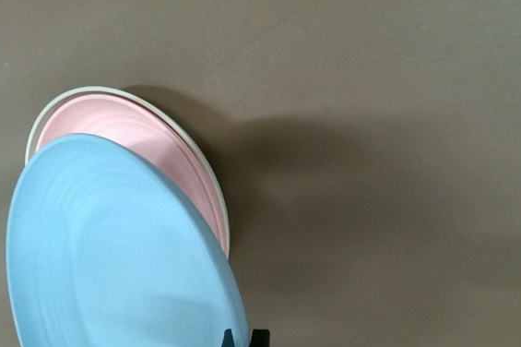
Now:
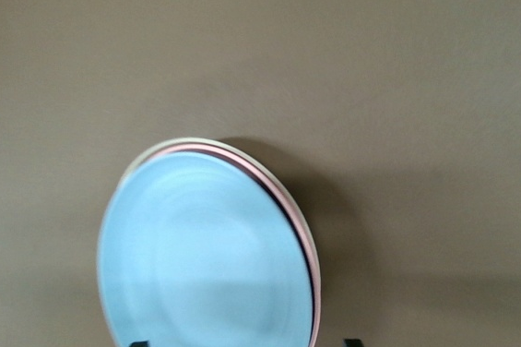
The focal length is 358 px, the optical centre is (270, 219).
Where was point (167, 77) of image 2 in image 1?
[61, 20]
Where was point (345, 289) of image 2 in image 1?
[260, 227]
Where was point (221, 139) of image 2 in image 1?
[126, 85]
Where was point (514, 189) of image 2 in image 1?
[402, 114]
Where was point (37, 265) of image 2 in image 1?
out of view
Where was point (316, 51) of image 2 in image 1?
out of view
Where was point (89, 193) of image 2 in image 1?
[4, 154]
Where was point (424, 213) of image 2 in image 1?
[324, 145]
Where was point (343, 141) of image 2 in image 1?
[243, 77]
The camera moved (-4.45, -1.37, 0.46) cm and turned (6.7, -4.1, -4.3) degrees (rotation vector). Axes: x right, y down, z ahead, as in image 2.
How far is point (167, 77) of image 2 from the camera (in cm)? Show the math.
Match in image 1: (61, 20)
Lens distortion: small
With the camera's turn undone = (61, 20) rotated by (-6.7, 4.1, 4.3) degrees = (117, 65)
Shift in x = 117 - 167 = -50 px
Pixels from centre = 117 - 270 = -153 px
Depth = (focal length * move right - pixels from centre * move ahead) / shift = (358 * (-4.45) - (-153) * 0.46) / (-50) = (-1593.1 - (-70.38)) / (-50) = -1522.72 / (-50) = 30.5 cm
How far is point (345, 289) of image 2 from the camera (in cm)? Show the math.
Match in image 1: (260, 227)
Lens distortion: small
With the camera's turn undone = (260, 227) rotated by (-6.7, 4.1, 4.3) degrees = (284, 269)
Shift in x = 284 - 345 = -61 px
Pixels from centre = 284 - 270 = 14 px
Depth = (focal length * move right - pixels from centre * move ahead) / shift = (358 * (-4.45) - 14 * 0.46) / (-61) = (-1593.1 - 6.44) / (-61) = -1599.54 / (-61) = 26.2 cm
